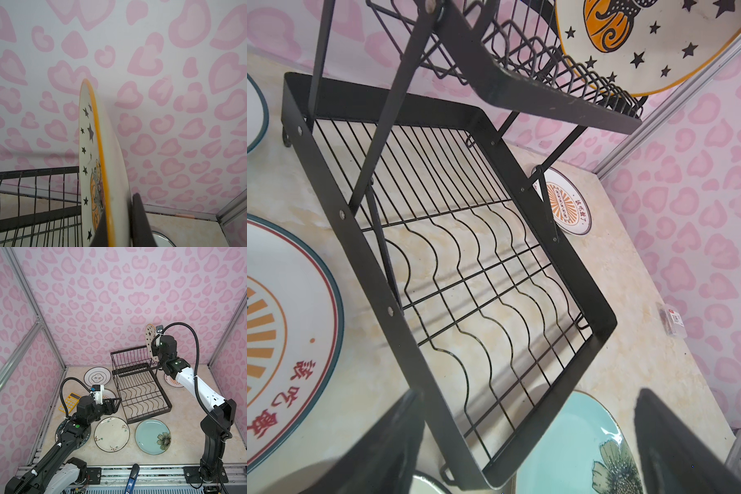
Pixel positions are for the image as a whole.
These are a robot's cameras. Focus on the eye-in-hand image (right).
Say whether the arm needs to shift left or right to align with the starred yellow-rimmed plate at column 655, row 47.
right
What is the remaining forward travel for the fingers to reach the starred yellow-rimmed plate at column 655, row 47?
29.7 centimetres
